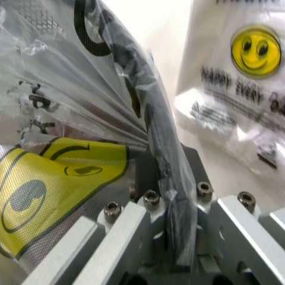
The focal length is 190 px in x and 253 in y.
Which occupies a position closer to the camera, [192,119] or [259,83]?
[259,83]

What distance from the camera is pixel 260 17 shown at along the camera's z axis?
35.1cm

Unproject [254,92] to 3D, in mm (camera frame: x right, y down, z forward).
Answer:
(217, -73, 371)

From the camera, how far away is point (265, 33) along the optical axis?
1.130 ft

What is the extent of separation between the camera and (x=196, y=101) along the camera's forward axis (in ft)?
1.57

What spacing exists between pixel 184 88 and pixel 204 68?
0.06 m

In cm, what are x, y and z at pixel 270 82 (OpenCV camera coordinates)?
(22.8, -8.0, 34.2)

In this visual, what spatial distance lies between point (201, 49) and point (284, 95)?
0.19 m

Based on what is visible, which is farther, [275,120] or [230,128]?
[230,128]

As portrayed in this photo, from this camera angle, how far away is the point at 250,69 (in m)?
0.38

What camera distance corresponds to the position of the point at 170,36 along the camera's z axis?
544 millimetres

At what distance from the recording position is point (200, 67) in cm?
46.3

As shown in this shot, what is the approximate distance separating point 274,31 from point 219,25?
0.12 metres

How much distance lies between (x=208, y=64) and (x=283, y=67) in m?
0.16

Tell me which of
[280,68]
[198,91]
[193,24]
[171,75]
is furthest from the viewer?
[171,75]

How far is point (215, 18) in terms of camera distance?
404mm

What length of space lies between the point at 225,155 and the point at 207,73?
15.2 cm

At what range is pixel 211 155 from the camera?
0.50 m

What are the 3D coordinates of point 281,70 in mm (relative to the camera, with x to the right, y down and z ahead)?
(235, -91, 326)

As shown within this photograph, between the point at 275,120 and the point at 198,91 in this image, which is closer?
the point at 275,120

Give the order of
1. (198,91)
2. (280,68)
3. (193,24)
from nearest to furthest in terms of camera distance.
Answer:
(280,68) → (193,24) → (198,91)

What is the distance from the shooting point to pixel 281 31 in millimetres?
322
